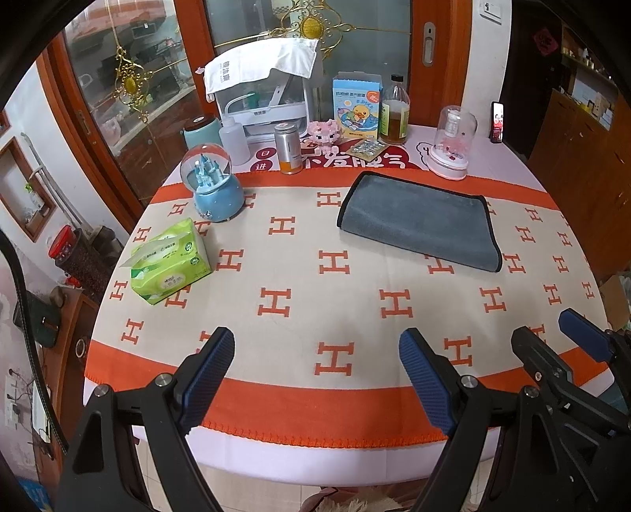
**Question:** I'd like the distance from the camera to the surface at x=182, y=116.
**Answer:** About 101.9 cm.

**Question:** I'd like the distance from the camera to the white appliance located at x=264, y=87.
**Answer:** About 49.4 cm.

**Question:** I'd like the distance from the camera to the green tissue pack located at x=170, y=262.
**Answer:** About 32.7 cm.

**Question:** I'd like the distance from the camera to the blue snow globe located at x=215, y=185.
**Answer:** About 39.7 cm.

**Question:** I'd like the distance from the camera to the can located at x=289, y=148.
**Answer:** About 46.6 cm.

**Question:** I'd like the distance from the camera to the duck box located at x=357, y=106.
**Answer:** About 52.4 cm.

